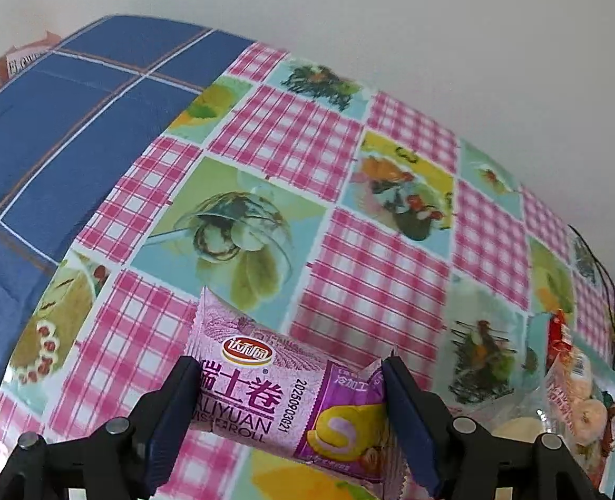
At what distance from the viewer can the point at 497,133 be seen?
383 mm

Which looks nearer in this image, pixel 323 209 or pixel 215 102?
pixel 323 209

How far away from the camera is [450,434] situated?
6.8cm

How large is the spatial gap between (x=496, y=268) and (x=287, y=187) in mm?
231

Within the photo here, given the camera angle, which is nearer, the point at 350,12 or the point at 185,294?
the point at 185,294

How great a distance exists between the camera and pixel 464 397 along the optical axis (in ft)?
0.755

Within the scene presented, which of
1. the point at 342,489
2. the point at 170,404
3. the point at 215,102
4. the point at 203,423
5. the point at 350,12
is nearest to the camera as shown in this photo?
the point at 170,404

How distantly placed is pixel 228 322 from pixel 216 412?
3.4 cm

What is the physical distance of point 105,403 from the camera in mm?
154

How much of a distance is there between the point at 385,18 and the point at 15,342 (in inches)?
19.54

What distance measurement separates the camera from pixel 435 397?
0.085 metres

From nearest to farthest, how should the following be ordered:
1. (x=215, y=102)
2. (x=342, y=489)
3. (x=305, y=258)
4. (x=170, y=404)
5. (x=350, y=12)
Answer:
(x=170, y=404) → (x=342, y=489) → (x=305, y=258) → (x=215, y=102) → (x=350, y=12)

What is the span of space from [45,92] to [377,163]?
0.387 m

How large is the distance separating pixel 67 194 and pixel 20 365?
13.9cm

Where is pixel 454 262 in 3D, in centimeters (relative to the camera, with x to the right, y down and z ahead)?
(14.0, 1.0, 28.8)

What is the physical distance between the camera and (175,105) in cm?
28.4

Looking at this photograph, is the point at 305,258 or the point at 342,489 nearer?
the point at 342,489

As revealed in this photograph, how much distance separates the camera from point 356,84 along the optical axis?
371 millimetres

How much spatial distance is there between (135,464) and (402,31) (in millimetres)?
458

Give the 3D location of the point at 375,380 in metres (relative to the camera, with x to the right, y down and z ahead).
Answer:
(0.025, 0.046, 0.107)

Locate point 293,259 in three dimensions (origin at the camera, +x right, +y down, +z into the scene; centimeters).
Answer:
(-1.0, 0.7, 24.1)

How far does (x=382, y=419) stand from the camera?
0.330 ft

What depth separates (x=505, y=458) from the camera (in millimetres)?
59
